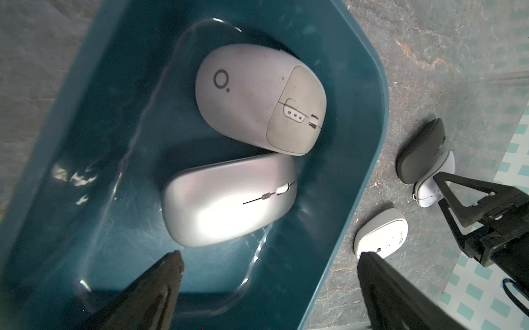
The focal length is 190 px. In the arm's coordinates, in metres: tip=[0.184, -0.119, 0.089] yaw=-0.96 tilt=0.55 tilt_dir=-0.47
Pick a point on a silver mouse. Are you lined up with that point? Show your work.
Silver mouse: at (223, 200)
Where the gripper would land: (235, 218)
Error right in the picture ≈ -0.008 m
Error up in the picture ≈ 0.015 m
Picture right, in the arm's axes = (cos(yaw), sin(yaw)) = (cos(-0.96), sin(-0.96)) = (0.574, -0.819)
Picture up, in the arm's axes = (-sin(yaw), cos(yaw)) = (0.819, 0.574)
Move = error right × picture right + error up × picture up = -0.008 × (0.574, -0.819) + 0.015 × (0.819, 0.574) = (0.008, 0.015) m
Goal = tip + move = (0.184, -0.119) + (0.008, 0.015) = (0.192, -0.104) m
Length of the move = √(0.008² + 0.015²) = 0.017 m
Lined up (within 0.02 m)? 0.017 < 0.02, so yes
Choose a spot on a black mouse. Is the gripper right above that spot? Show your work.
Black mouse: at (419, 156)
Where the gripper would land: (235, 218)
Error right in the picture ≈ 0.274 m
Error up in the picture ≈ 0.017 m
Picture right, in the arm's axes = (cos(yaw), sin(yaw)) = (cos(-0.96), sin(-0.96)) = (0.574, -0.819)
Picture up, in the arm's axes = (-sin(yaw), cos(yaw)) = (0.819, 0.574)
Move = error right × picture right + error up × picture up = 0.274 × (0.574, -0.819) + 0.017 × (0.819, 0.574) = (0.171, -0.215) m
Goal = tip + move = (0.184, -0.119) + (0.171, -0.215) = (0.355, -0.334) m
Length of the move = √(0.171² + (-0.215)²) = 0.275 m
Lined up (within 0.02 m)? 0.275 ≥ 0.02, so no
